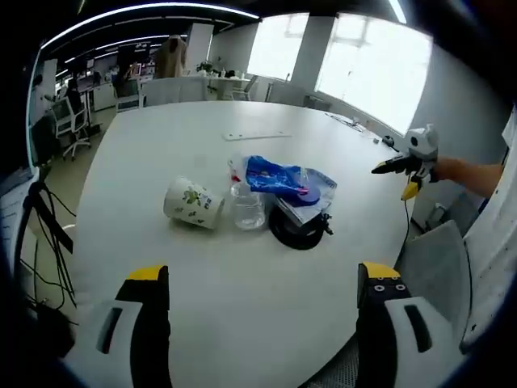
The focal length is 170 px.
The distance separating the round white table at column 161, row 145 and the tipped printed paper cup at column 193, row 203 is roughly 32.2 centimeters.
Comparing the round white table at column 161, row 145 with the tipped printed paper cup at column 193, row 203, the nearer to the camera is the tipped printed paper cup.
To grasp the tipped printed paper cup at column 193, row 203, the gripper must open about 5.9 centimeters.
